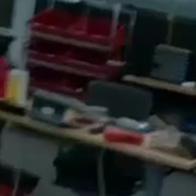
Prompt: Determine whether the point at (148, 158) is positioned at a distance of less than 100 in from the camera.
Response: Yes.

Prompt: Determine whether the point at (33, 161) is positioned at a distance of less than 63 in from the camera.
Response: No.

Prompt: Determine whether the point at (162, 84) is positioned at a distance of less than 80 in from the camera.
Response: No.

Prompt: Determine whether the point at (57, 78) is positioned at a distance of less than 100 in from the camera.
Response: No.

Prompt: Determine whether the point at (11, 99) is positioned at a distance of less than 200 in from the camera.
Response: Yes.

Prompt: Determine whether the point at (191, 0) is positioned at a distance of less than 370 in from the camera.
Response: Yes.

